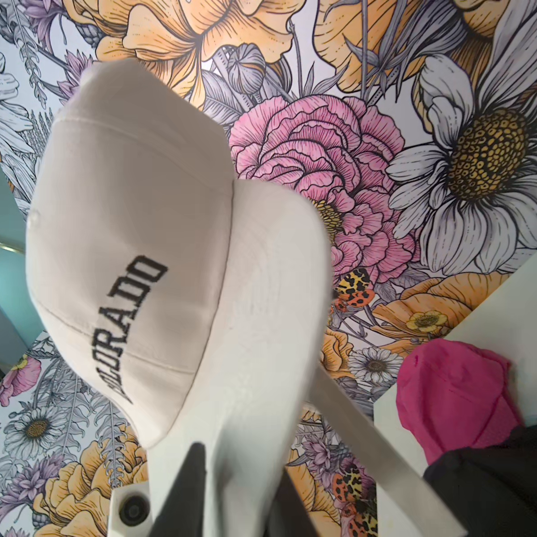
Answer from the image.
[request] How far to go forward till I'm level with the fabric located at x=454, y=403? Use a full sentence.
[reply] Along where the gripper points, the separation between its tips and the fabric located at x=454, y=403 is 23.1 cm.
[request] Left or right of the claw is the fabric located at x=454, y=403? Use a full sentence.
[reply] The side of the gripper that the fabric located at x=454, y=403 is on is the right.
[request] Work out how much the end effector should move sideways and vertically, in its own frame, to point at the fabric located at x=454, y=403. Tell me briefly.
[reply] Shift 29.9 cm to the right and 22.9 cm down.
